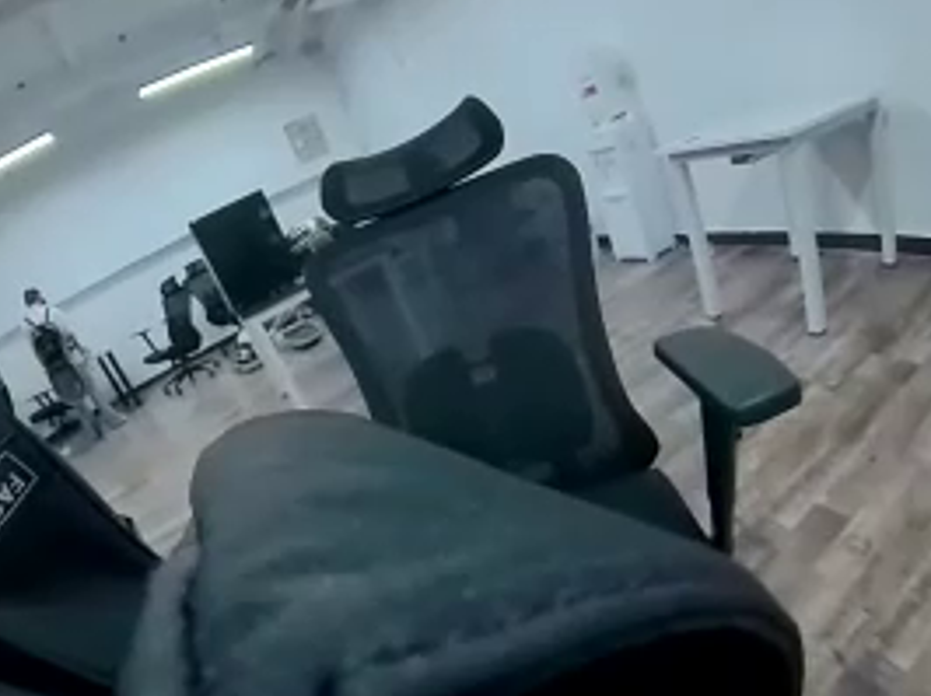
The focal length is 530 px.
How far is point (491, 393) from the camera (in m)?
0.90
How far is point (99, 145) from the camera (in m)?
4.93
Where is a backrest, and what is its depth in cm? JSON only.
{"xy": [456, 306], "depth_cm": 90.6}
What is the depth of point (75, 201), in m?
4.97
